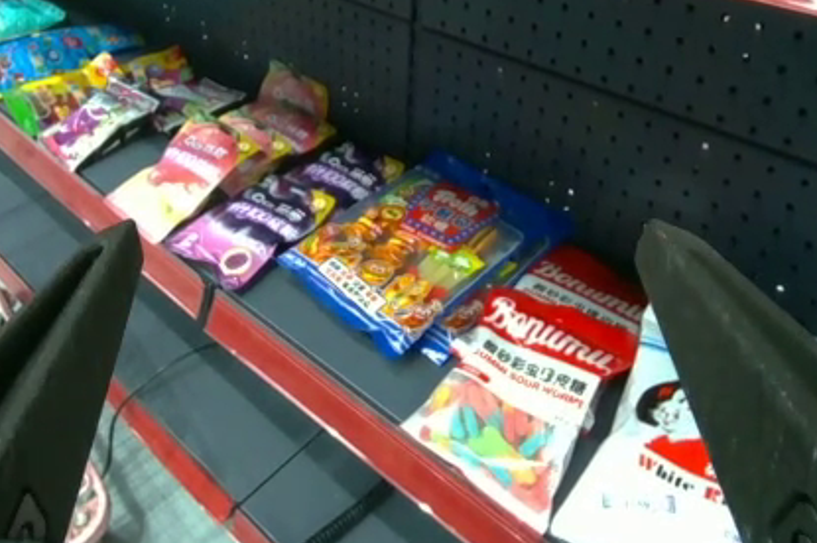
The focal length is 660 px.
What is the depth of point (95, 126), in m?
0.818
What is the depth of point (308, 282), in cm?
61.0
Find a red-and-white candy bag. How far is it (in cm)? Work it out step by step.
Location: (502, 414)
Opposite edges: (456, 366), (580, 429)
Apparent size = √((580 − 456)² + (429 − 366)²) = 139 px
Actual size ≈ 10.4 cm
Depth = focal length × actual size ÷ apparent size = 660 × 10.4 ÷ 139 = 49.4 cm
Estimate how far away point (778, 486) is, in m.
0.085
